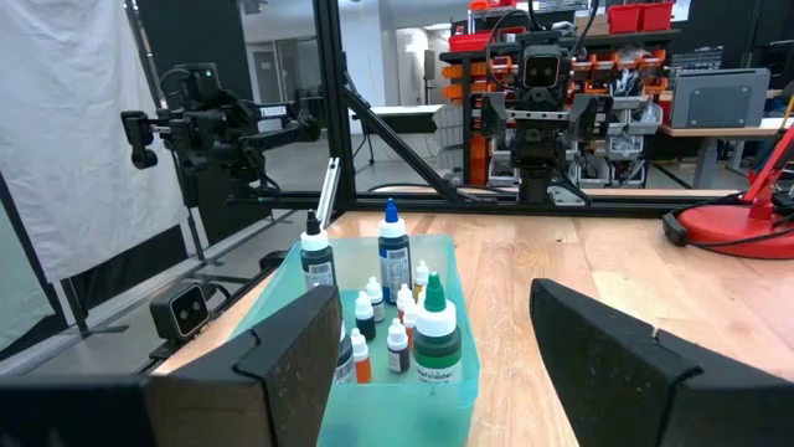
Work out how far the gripper fingertips are from the round cap at 362,302. Reply in plain English.
That's about 11.5 inches.

Say the move that gets the fingers lined up with the white cap at 398,335. Reply in plain English.
I'd say 0.4 inches to the left and 6.3 inches down.

Does the ray from the fingers go within 1.8 inches of the larger green-tipped bottle at 437,339?
No

How far in the gripper's pointing direction does the larger green-tipped bottle at 437,339 lie beyond the fingertips? Reply in plain English.
4.8 inches along the approach axis.

Compute the distance along the gripper's forward axis from the finger tips to the white cap at 398,335. Reply in plain English.
I'd say 7.9 inches.

